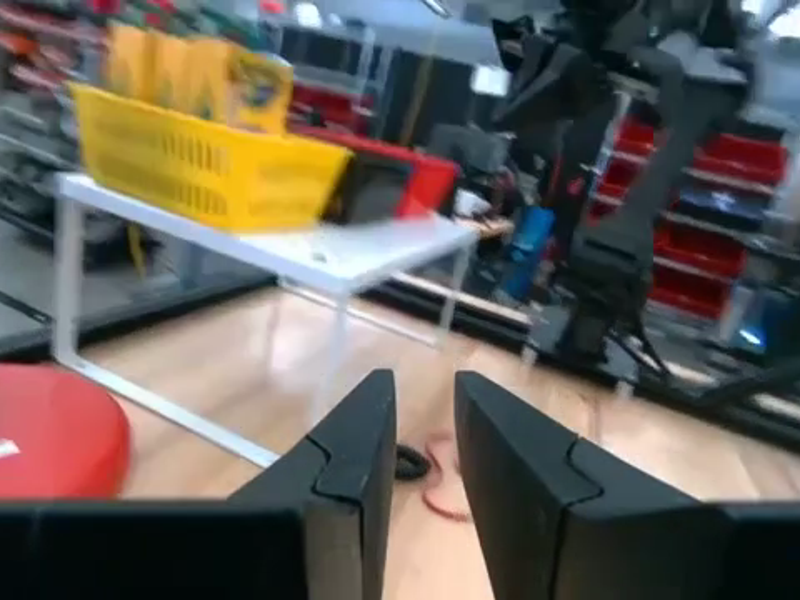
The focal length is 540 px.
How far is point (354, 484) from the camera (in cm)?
6.3
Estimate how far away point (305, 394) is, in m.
0.437
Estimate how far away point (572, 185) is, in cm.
375.3
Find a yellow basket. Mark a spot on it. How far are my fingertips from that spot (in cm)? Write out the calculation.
Where the fingertips would meet: at (427, 399), depth ≈ 11.0 cm
Yellow basket: at (242, 180), depth ≈ 30.3 cm
Ahead = object depth - fingertip depth = 30.3 - 11.0 = 19.3 cm
Right of the fingertips ≈ -8.6 cm
Down from the fingertips ≈ -8.9 cm
Straight-line distance = √(ahead² + right² + down²) = √(19.3² + (-8.6)² + (-8.9)²) = 22.9 cm
